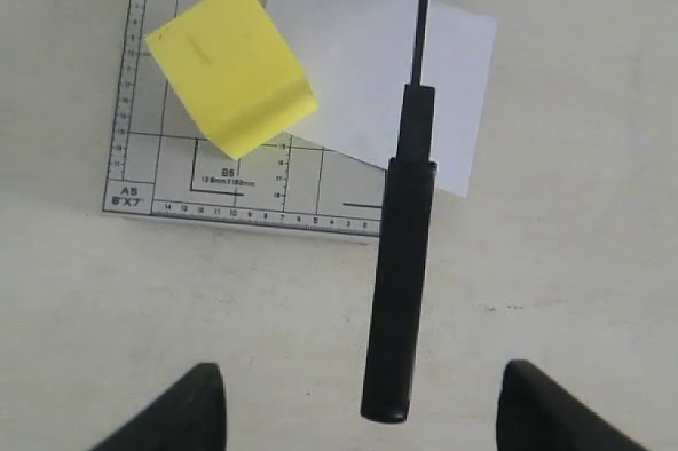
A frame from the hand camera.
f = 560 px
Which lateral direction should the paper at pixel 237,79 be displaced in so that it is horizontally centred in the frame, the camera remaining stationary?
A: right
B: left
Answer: A
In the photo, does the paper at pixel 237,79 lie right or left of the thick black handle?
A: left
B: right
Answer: A
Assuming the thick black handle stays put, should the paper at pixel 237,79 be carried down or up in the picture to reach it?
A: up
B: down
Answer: B
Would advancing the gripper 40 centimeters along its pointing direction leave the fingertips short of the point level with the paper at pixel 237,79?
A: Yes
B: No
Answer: B
